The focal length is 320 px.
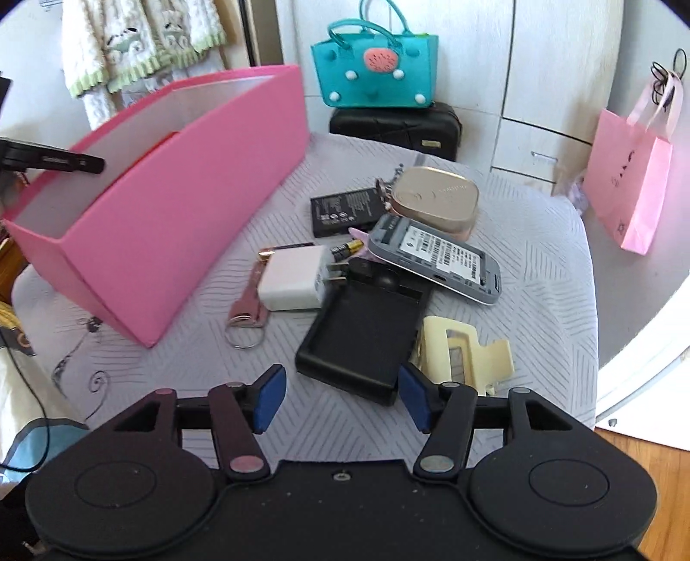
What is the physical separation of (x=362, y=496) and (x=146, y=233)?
188 millimetres

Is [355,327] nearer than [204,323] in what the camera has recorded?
Yes

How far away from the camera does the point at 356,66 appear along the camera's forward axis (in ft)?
2.181

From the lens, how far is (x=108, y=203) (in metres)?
0.134

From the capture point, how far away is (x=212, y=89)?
31.7cm

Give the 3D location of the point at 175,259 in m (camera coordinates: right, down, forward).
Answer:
(-0.115, -0.027, 0.201)

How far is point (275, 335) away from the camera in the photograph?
207 mm

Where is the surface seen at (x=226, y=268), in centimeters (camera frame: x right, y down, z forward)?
(-9.1, -2.4, 24.4)

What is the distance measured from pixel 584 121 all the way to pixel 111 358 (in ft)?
4.064

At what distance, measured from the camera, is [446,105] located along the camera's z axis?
80.0cm

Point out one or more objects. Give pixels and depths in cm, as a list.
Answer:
- worktop (539,259): 23.6 cm
- black charger cradle (362,332): 19.1 cm
- white plug adapter (291,283): 19.8 cm

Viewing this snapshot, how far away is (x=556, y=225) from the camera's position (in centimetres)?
26.4

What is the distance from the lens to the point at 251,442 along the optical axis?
64 mm

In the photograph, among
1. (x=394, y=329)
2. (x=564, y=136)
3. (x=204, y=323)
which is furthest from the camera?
(x=564, y=136)

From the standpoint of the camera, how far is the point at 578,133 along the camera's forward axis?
728 millimetres

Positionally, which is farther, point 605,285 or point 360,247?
point 605,285

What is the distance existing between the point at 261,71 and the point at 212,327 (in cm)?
28.2

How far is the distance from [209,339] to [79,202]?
25.5 cm
